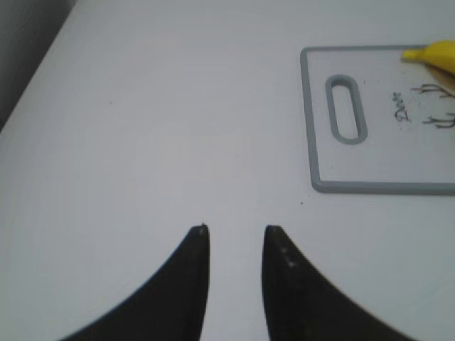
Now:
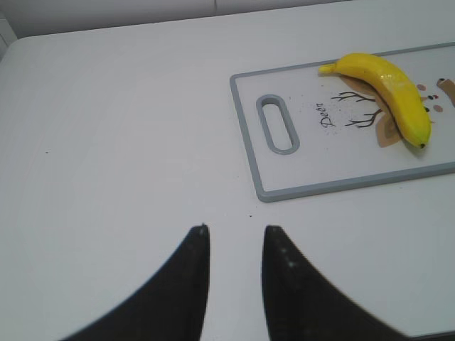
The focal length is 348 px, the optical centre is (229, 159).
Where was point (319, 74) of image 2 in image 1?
[402, 59]
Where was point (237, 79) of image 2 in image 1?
[309, 53]
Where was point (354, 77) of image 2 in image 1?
[442, 69]
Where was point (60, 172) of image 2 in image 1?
[119, 124]
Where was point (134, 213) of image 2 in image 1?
[184, 178]
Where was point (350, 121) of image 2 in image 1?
[429, 119]
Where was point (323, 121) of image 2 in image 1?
[397, 114]
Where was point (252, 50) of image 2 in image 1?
[330, 21]
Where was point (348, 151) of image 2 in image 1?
[421, 152]
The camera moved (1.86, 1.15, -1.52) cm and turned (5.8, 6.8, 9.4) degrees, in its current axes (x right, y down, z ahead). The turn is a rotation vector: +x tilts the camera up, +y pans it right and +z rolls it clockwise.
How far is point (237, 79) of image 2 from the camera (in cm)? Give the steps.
In image 1: (309, 53)
Lens distortion: small
Corrected for the turn = (309, 53) rotated by (-5.8, -6.8, -9.4) degrees = (250, 84)
Disparity in x = 250 - 237 = 13 px
Pixels from centre = 250 - 229 = 21 px
Depth = (focal length · move right - pixels from centre · move ahead) / disparity = (348 · 1.86 - 21 · (-1.52)) / 13 = (647.28 - (-31.92)) / 13 = 679.2 / 13 = 52.2 cm
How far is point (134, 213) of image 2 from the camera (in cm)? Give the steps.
In image 1: (184, 178)
Lens distortion: small
Corrected for the turn = (184, 178) rotated by (-5.8, -6.8, -9.4) degrees = (147, 225)
Disparity in x = 147 - 134 = 13 px
Pixels from centre = 147 - 229 = -82 px
Depth = (focal length · move right - pixels from centre · move ahead) / disparity = (348 · 1.86 - (-82) · (-1.52)) / 13 = (647.28 - 124.64) / 13 = 522.64 / 13 = 40.2 cm
